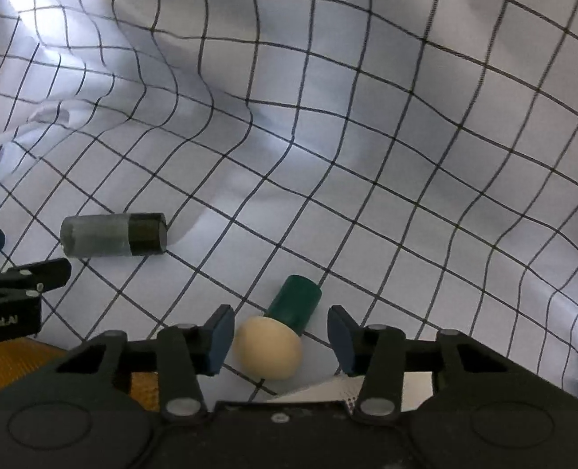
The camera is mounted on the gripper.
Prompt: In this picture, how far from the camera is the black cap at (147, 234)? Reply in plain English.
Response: The black cap at (147, 234) sits about 0.169 meters away.

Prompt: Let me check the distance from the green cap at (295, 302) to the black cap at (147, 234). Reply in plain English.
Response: Roughly 0.087 meters in a straight line.

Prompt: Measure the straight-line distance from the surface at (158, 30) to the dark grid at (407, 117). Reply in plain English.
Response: The distance is about 0.145 meters.

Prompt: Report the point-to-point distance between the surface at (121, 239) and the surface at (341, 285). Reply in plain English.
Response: approx 0.128 meters

